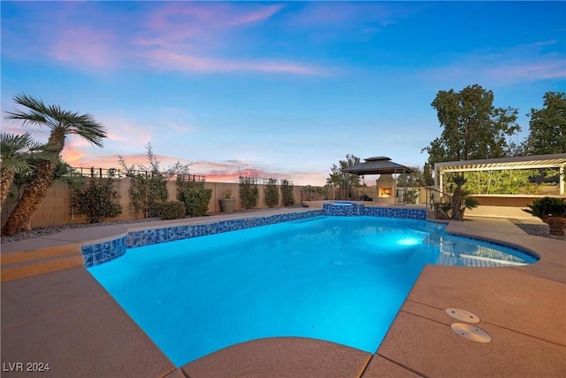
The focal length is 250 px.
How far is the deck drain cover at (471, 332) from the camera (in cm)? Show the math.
Edge pixels: (450, 325), (491, 339)
True size ≈ 31.6 cm
Size in the image = √((491 − 450)² + (339 − 325)²) = 43 px
Distance = focal length × true size ÷ size in the image = 250 × 31.6 ÷ 43 = 183.7 cm
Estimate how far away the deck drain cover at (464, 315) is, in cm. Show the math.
Edge pixels: (445, 310), (480, 321)
True size ≈ 31.1 cm
Size in the image = √((480 − 445)² + (321 − 310)²) = 37 px
Distance = focal length × true size ÷ size in the image = 250 × 31.1 ÷ 37 = 210.1 cm
